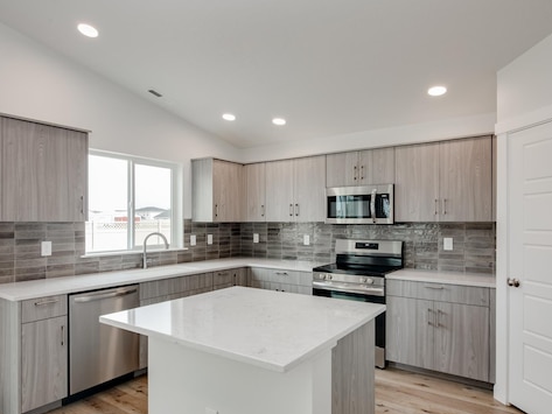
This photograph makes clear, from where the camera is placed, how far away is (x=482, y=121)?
11.4 feet

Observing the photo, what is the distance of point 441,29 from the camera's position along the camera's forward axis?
2.45m

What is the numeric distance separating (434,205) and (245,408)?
2.67 meters

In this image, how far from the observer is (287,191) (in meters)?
4.47

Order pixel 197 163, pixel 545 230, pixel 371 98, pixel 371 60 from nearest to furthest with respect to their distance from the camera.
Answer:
pixel 545 230 → pixel 371 60 → pixel 371 98 → pixel 197 163

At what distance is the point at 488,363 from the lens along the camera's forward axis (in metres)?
2.88

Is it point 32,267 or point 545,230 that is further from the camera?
point 32,267

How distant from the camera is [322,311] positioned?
1.93 m

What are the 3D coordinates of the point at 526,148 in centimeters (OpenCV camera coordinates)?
(179, -41, 259)

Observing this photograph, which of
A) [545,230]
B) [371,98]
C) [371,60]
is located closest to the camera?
[545,230]

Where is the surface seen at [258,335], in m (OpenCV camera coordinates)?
(-0.08, 0.56, 1.52)

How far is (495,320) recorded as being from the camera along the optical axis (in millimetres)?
2868

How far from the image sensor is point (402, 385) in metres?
3.04

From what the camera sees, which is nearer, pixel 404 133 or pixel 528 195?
pixel 528 195

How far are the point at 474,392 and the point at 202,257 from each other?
3239 mm

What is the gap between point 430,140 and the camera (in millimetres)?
3509

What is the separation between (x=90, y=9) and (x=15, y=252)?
201cm

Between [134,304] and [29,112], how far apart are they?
6.17ft

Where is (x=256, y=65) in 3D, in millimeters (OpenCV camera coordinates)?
(-174, -1213, 3123)

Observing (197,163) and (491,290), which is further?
(197,163)

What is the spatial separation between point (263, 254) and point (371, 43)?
3.11 meters

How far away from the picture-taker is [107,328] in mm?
2876

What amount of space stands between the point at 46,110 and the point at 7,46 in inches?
21.1
